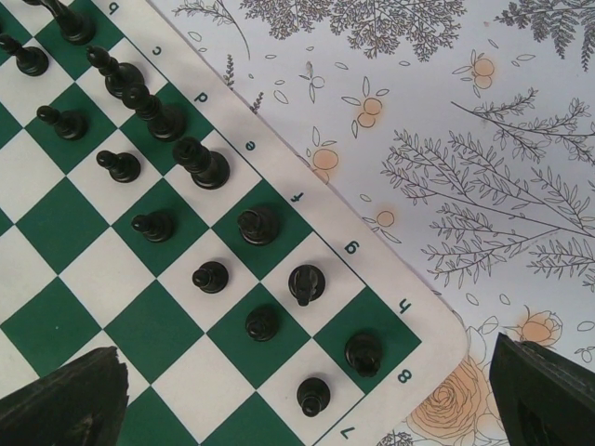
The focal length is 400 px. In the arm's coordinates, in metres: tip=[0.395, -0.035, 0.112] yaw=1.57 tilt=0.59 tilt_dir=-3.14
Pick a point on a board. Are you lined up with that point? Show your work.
Board: at (45, 283)
Going straight down, the gripper lands at: (320, 327)
Error right in the image ≈ -0.141 m
Error up in the image ≈ 0.021 m
Image right, in the arm's axes = (cos(yaw), sin(yaw)) = (cos(1.57), sin(1.57)) = (0.001, 1.000)
Image up, in the arm's axes = (-sin(yaw), cos(yaw)) = (-1.000, 0.001)
Move = error right · image right + error up · image up = -0.141 · (0.001, 1.000) + 0.021 · (-1.000, 0.001) = (-0.021, -0.141) m
Target = tip + move = (0.395, -0.035) + (-0.021, -0.141) = (0.374, -0.176) m
Length of the move = √((-0.021)² + (-0.141)²) = 0.143 m
Lined up (within 0.02 m)? 0.143 ≥ 0.02, so no
